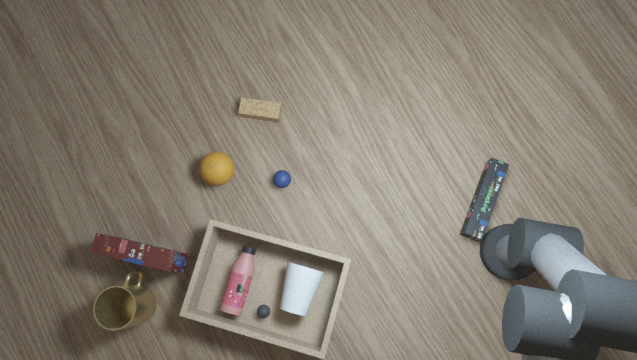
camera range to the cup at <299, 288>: 1010 mm
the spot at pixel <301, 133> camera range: 1148 mm
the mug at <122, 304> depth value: 1089 mm
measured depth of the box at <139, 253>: 1019 mm
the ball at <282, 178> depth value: 1091 mm
